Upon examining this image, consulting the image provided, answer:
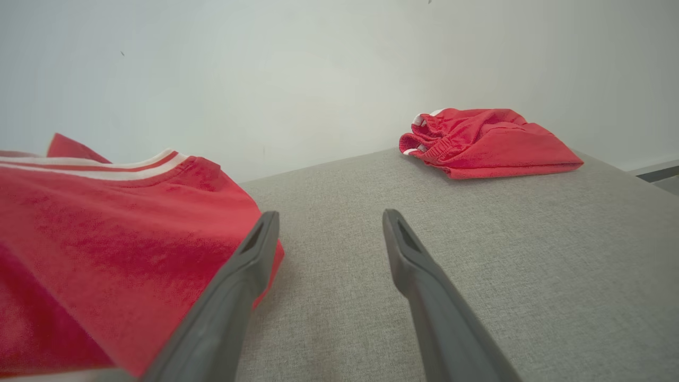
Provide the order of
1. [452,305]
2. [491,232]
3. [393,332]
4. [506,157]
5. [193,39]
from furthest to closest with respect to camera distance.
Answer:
1. [193,39]
2. [506,157]
3. [491,232]
4. [393,332]
5. [452,305]

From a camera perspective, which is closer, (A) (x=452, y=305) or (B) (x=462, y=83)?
(A) (x=452, y=305)

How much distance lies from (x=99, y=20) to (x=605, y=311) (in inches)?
30.38

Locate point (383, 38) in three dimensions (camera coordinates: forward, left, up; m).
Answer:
(0.481, -0.078, 0.324)

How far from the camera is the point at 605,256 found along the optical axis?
0.609 ft

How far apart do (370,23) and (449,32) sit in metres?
0.153

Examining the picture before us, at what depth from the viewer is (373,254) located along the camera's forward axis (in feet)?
0.750

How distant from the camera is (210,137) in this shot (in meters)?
0.550

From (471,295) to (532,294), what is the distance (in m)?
0.040

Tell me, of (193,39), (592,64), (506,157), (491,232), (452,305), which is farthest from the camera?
(592,64)

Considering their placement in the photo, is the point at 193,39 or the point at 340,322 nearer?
the point at 340,322

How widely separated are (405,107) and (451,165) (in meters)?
0.305

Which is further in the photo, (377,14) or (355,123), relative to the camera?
(355,123)

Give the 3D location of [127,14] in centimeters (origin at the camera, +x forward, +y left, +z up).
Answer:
(43.1, 38.0, 34.8)

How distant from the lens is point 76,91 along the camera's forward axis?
0.482 metres

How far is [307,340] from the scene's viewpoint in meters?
0.175

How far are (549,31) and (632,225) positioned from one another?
1.581 ft

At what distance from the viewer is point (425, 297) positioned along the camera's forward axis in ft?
0.238

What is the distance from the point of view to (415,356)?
0.509ft

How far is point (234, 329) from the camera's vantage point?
6.9 centimetres

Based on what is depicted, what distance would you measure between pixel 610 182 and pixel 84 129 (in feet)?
2.867

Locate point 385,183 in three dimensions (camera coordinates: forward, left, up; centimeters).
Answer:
(32.4, -5.5, 3.4)

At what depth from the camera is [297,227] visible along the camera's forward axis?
281mm
